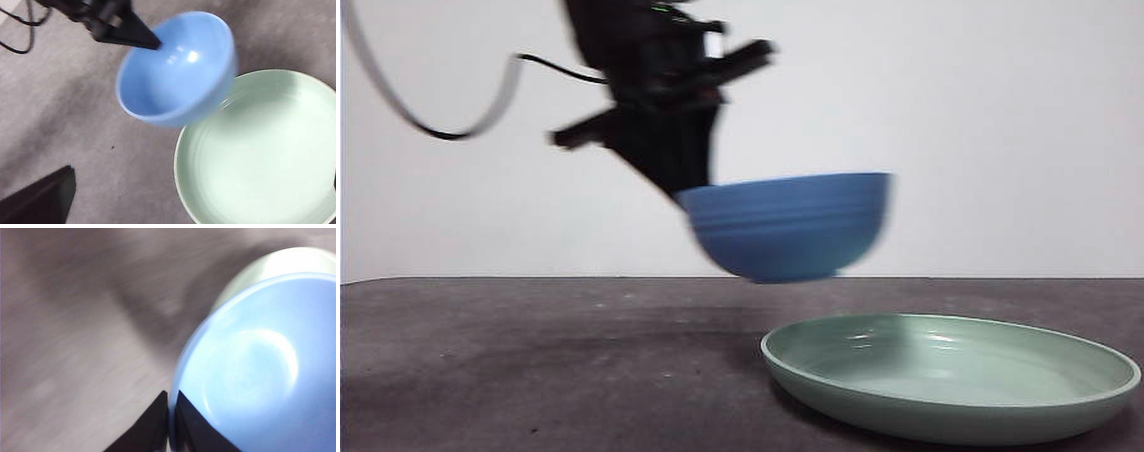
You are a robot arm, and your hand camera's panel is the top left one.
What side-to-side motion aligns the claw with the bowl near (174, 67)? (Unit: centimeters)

3.7 cm to the left.

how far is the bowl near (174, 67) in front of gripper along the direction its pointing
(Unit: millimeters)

Around 301 mm.

